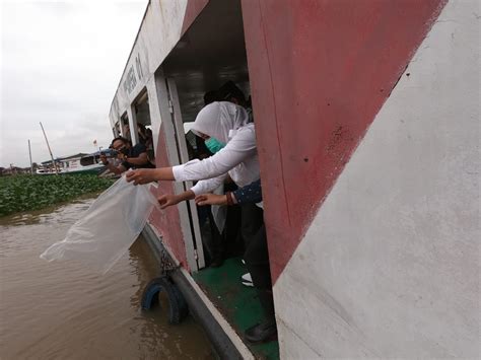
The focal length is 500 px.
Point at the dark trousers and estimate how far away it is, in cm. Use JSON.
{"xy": [260, 268], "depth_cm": 293.7}
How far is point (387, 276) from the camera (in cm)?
184.1
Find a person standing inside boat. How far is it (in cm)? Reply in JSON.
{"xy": [220, 170], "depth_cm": 282.2}
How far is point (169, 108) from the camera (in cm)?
404.0
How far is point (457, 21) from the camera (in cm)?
158.0
